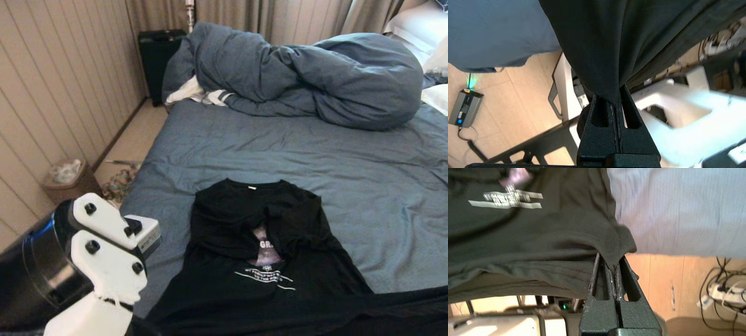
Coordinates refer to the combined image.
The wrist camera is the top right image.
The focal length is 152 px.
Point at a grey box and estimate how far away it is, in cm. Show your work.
Position in the image: (464, 107)
Edges: (458, 126), (473, 90)
Size in pixels = √((473 − 458)² + (126 − 90)²) = 39 px
Real size ≈ 22.2 cm
Depth = focal length × real size / size in pixels = 152 × 22.2 / 39 = 86.5 cm
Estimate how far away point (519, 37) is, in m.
0.34
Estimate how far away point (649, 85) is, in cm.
38.4
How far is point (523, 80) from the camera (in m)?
0.86
